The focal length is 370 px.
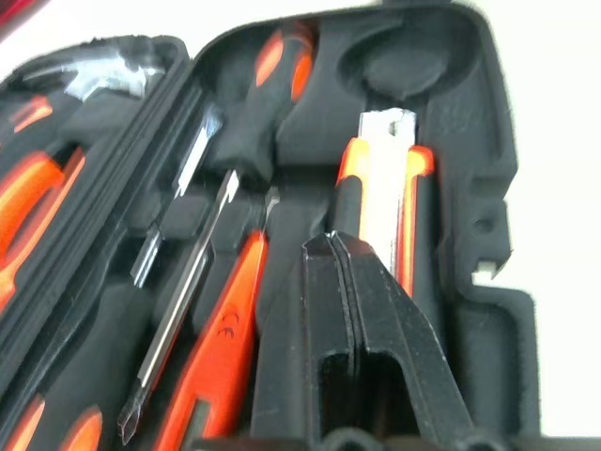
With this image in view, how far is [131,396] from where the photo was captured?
0.11 meters

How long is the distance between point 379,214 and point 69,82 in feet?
0.68

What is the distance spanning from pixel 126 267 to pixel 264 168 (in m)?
0.06

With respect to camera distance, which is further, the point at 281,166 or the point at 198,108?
the point at 198,108

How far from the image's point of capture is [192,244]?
13.3 cm

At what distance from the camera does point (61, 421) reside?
10.5 centimetres

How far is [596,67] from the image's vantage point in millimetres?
159

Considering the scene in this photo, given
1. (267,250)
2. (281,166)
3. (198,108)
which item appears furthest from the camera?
(198,108)

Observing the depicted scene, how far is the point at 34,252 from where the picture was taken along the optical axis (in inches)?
5.53

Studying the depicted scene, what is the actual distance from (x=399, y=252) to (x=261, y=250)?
45mm

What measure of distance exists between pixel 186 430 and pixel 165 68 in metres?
0.18

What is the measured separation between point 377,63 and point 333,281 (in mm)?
134

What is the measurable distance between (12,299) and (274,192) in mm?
102

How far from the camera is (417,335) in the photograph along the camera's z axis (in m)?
0.06

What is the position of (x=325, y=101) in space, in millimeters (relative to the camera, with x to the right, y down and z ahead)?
(11, -53, 155)

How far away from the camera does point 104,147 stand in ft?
0.55

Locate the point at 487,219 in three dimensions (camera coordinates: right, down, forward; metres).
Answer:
(0.054, -0.002, 0.106)

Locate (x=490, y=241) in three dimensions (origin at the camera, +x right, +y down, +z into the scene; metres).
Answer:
(0.053, 0.004, 0.102)

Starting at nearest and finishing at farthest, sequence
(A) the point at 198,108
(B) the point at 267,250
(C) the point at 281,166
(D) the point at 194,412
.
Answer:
(D) the point at 194,412 < (B) the point at 267,250 < (C) the point at 281,166 < (A) the point at 198,108

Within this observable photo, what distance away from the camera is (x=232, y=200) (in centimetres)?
13.9

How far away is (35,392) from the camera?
4.39 inches

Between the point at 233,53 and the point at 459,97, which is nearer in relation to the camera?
the point at 459,97

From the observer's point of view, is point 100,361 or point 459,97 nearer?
point 100,361
